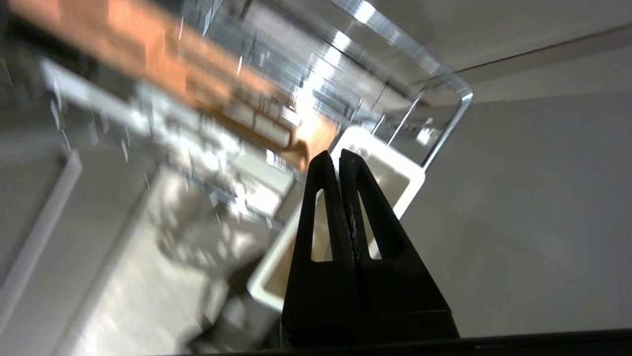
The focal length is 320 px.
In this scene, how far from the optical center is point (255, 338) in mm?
619

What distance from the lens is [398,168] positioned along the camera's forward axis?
0.263 metres
